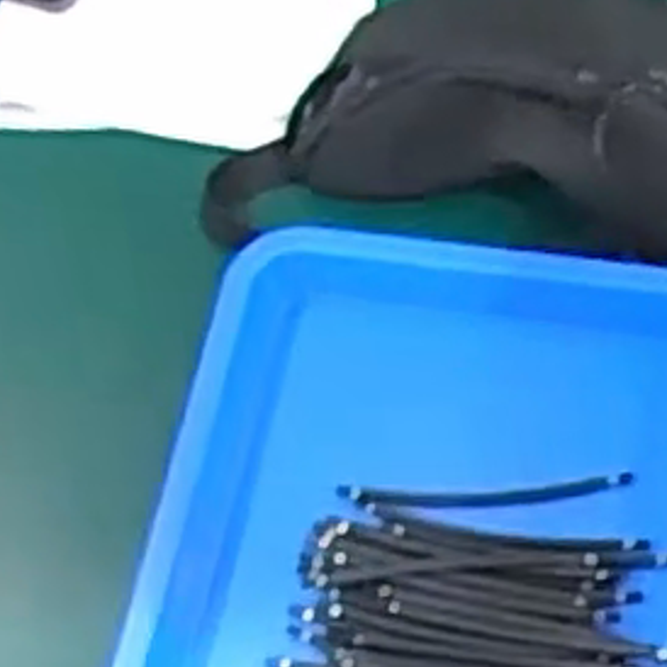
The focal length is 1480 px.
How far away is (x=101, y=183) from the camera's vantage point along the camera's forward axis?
0.847 metres

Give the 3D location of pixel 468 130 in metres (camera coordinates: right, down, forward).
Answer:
(0.067, -0.100, 0.743)

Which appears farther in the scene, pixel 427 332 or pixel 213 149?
pixel 213 149

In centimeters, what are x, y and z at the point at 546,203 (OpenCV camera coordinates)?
(10.7, -6.5, 74.8)

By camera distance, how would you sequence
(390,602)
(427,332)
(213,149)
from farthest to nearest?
(213,149)
(427,332)
(390,602)

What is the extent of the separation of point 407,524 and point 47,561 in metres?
0.180

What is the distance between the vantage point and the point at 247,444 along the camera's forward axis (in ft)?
2.469

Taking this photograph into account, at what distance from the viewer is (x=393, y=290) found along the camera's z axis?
755 mm

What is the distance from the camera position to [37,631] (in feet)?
2.349

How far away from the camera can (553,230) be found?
745mm

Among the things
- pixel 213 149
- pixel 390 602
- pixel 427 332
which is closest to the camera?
pixel 390 602

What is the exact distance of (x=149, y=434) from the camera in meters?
0.777

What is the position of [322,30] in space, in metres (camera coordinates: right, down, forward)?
(-0.005, -0.172, 0.871)

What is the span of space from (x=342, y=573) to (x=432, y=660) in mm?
63

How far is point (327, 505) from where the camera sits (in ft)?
2.343

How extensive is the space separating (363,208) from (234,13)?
0.593 feet

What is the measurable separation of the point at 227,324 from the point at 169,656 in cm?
17.4

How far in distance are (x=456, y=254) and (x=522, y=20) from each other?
127 millimetres

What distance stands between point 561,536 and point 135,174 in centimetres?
32.8

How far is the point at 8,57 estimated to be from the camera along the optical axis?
865 mm

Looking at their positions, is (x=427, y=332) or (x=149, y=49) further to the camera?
(x=149, y=49)

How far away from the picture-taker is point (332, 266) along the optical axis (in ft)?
2.477
